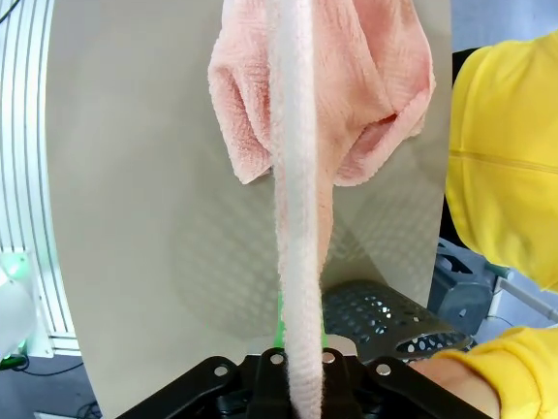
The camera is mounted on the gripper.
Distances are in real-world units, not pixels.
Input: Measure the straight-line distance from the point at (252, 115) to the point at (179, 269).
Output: about 23.5 centimetres
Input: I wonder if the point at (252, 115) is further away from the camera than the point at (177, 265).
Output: no
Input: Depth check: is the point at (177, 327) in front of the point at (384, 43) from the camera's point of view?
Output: no
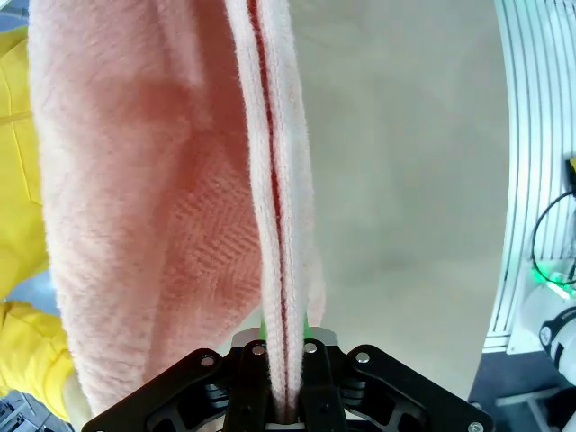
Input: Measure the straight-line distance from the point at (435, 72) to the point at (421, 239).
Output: about 25.6 centimetres
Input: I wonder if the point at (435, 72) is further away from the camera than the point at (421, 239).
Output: no
